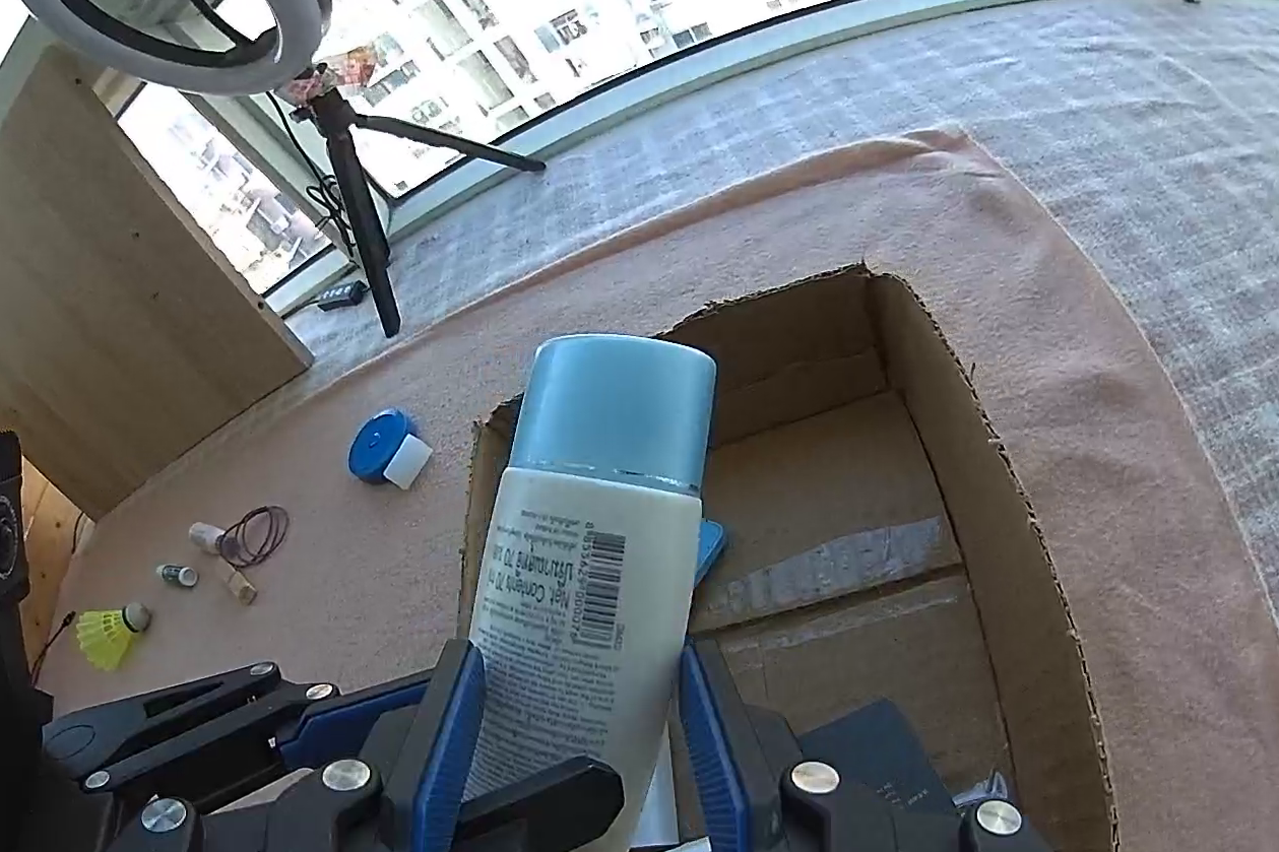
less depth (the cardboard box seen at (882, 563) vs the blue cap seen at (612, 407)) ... blue cap
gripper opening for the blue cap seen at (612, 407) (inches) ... 1.5
